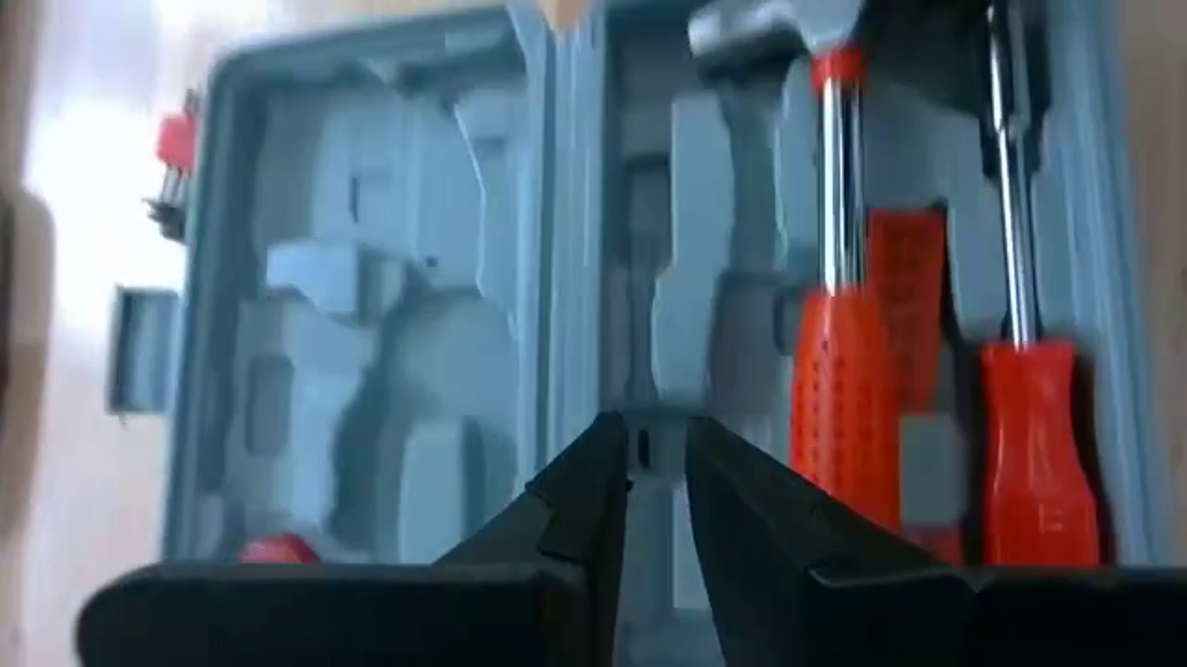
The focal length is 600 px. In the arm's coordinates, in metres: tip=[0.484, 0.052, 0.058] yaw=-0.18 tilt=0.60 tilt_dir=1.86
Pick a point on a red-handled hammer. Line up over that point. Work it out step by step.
Red-handled hammer: pixel (839, 352)
Where the gripper would land: (693, 444)
Gap right in the picture: about 0.035 m
Gap up in the picture: about 0.020 m
Picture right, in the arm's axes = (cos(yaw), sin(yaw)) = (cos(-0.18), sin(-0.18)) = (0.984, -0.179)
Picture up, in the arm's axes = (-sin(yaw), cos(yaw)) = (0.179, 0.984)
Move = gap right * picture right + gap up * picture up = 0.035 * (0.984, -0.179) + 0.020 * (0.179, 0.984) = (0.038, 0.013) m
Goal = tip + move = (0.484, 0.052) + (0.038, 0.013) = (0.522, 0.065) m
Distance to move = sqrt(0.038^2 + 0.013^2) = 0.040 m
Lined up before the move (within 0.02 m)? 0.040 >= 0.02, so no
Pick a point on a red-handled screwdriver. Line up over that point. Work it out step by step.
Red-handled screwdriver: pixel (1033, 401)
Where the gripper would land: (693, 444)
Gap right in the picture: about 0.075 m
Gap up in the picture: about 0.009 m
Picture right, in the arm's axes = (cos(yaw), sin(yaw)) = (cos(-0.18), sin(-0.18)) = (0.984, -0.179)
Picture up, in the arm's axes = (-sin(yaw), cos(yaw)) = (0.179, 0.984)
Move = gap right * picture right + gap up * picture up = 0.075 * (0.984, -0.179) + 0.009 * (0.179, 0.984) = (0.075, -0.005) m
Goal = tip + move = (0.484, 0.052) + (0.075, -0.005) = (0.559, 0.047) m
Distance to move = sqrt(0.075^2 + (-0.005)^2) = 0.075 m
Lined up before the move (within 0.02 m)? 0.075 >= 0.02, so no
